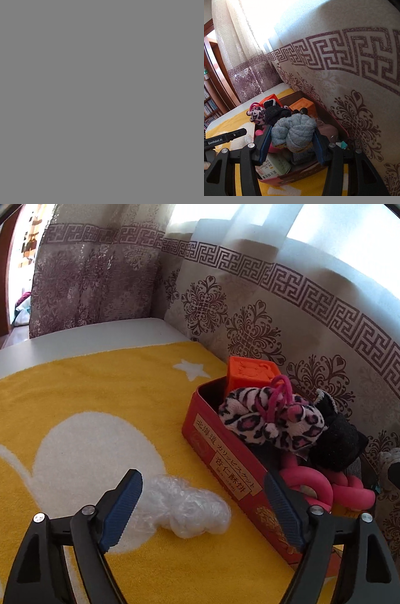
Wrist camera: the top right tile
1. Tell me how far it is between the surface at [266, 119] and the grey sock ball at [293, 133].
86 mm.
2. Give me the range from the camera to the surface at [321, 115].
239 mm.
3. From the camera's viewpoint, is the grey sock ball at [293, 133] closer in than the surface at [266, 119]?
Yep.
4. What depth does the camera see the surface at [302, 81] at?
241 mm.
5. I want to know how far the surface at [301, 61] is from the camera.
171 mm.
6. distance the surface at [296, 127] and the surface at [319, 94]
113 mm.
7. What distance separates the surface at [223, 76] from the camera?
1258 mm.
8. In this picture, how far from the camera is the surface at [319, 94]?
194 mm.
